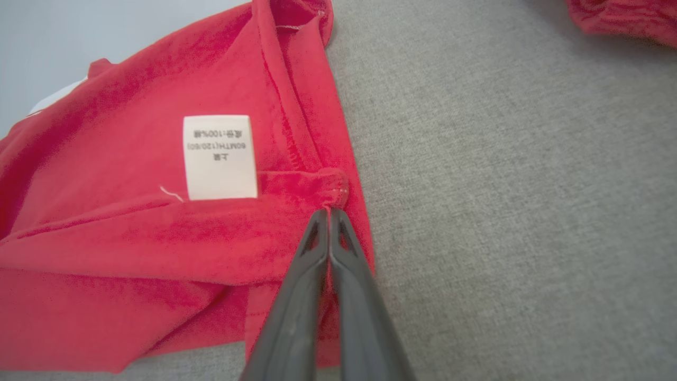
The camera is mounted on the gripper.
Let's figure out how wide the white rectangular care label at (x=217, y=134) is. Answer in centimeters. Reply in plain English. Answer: In reality, the white rectangular care label at (x=217, y=134) is 2.7cm wide.
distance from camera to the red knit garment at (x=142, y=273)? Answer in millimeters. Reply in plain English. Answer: In camera coordinates, the red knit garment at (x=142, y=273) has a depth of 105mm.
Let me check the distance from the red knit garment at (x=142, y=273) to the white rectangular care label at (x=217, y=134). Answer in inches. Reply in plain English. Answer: Going straight from the red knit garment at (x=142, y=273) to the white rectangular care label at (x=217, y=134) covers 2.6in.
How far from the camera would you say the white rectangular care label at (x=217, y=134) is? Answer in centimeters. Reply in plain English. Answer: The white rectangular care label at (x=217, y=134) has a depth from the camera of 10.0cm.
